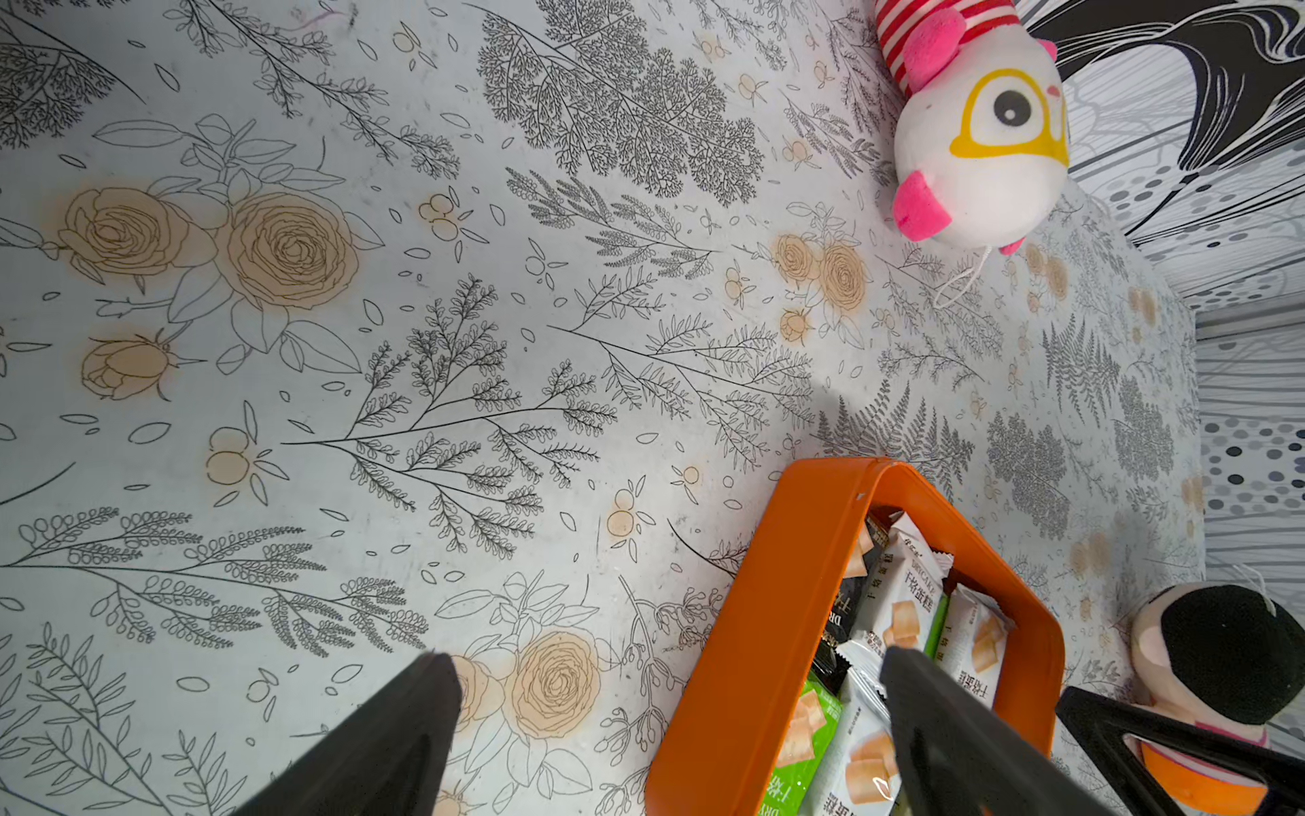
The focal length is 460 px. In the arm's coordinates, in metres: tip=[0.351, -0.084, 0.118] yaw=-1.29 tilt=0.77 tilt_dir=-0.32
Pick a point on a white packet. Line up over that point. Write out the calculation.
White packet: pixel (972, 647)
Spot straight below the gripper: (537, 577)
Error right in the image ≈ 0.236 m
Error up in the image ≈ -0.052 m
Image right, in the arm's axes = (cos(yaw), sin(yaw)) = (cos(-1.29), sin(-1.29)) = (0.277, -0.961)
Image up, in the arm's axes = (-sin(yaw), cos(yaw)) = (0.961, 0.277)
Move = error right × image right + error up × image up = 0.236 × (0.277, -0.961) + (-0.052) × (0.961, 0.277) = (0.015, -0.241) m
Goal = tip + move = (0.351, -0.084) + (0.015, -0.241) = (0.366, -0.325) m
Length of the move = √(0.015² + (-0.241)²) = 0.241 m
Already lined up (within 0.02 m)? 0.241 ≥ 0.02, so no
